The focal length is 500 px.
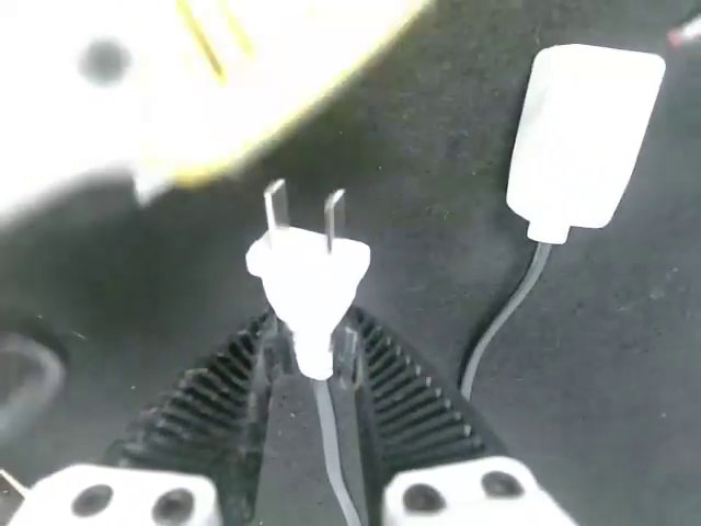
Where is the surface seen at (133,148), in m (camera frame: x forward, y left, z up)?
(0.157, 0.066, 0.034)

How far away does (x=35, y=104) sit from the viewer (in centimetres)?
15.1

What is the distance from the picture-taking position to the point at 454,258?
0.174m

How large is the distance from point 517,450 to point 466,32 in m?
0.163

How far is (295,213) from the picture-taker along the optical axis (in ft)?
0.548

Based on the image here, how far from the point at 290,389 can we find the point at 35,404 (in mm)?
100

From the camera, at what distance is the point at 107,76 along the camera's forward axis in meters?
0.148

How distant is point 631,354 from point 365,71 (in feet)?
0.474

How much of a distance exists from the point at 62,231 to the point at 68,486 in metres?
0.117

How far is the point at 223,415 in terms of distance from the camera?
0.303 ft

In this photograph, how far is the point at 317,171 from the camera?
0.530 feet

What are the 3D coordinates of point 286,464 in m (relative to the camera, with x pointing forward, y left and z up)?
(0.209, 0.024, -0.088)

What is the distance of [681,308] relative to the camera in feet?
0.599

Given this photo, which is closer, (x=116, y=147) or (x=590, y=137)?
(x=590, y=137)

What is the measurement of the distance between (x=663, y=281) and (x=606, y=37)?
0.288 feet

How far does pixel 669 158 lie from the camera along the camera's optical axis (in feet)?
0.528

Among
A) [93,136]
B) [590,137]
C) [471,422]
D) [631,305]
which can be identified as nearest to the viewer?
[471,422]

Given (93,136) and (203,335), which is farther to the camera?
(203,335)

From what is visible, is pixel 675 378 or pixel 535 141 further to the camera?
pixel 675 378

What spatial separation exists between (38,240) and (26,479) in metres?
0.112

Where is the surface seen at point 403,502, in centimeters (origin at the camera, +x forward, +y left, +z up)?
(7.4, -0.9, -3.7)

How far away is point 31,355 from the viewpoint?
0.187 m

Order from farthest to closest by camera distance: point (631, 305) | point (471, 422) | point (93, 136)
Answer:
point (631, 305) > point (93, 136) > point (471, 422)
